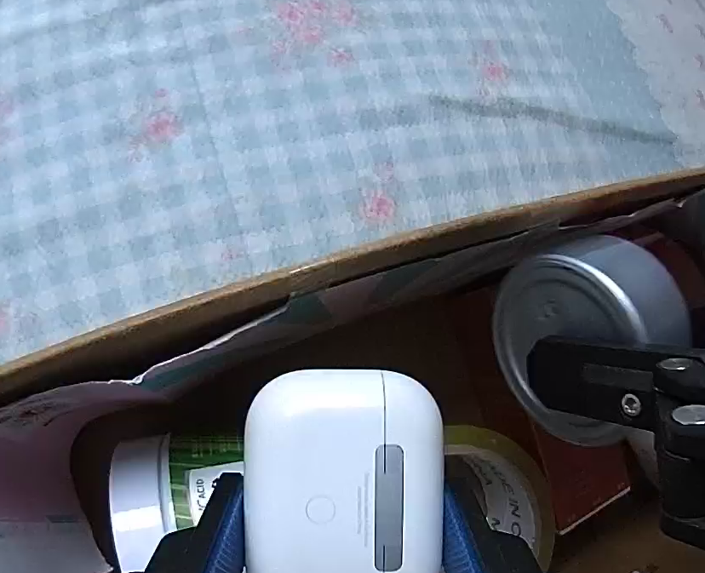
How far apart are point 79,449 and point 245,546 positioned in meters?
0.12

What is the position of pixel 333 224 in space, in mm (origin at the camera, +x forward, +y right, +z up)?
(220, -8, 26)

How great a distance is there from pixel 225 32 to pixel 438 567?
23.3 centimetres

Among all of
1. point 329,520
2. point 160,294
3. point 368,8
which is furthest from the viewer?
point 368,8

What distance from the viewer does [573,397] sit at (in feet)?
0.38

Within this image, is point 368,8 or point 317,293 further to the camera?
point 368,8

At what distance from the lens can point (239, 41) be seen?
22.4 cm

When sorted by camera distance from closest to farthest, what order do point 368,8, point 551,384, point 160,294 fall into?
point 551,384 < point 160,294 < point 368,8

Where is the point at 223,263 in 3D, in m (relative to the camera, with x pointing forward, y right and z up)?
(0.207, -0.052, 0.010)

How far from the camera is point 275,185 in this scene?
0.22 m

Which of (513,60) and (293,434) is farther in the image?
(513,60)

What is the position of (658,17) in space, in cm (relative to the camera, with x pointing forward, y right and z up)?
(29.7, 21.9, 20.4)

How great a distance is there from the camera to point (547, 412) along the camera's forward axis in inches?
5.60

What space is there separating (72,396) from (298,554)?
0.07 meters

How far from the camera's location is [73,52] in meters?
0.21

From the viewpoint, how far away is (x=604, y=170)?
0.853ft

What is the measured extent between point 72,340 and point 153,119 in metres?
0.14

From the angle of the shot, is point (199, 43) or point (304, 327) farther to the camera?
point (199, 43)

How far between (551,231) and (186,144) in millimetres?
150

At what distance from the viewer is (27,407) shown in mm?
116

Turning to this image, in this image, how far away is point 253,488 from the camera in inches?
3.72

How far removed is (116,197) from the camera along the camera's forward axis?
0.20 meters

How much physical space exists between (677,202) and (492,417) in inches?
4.53
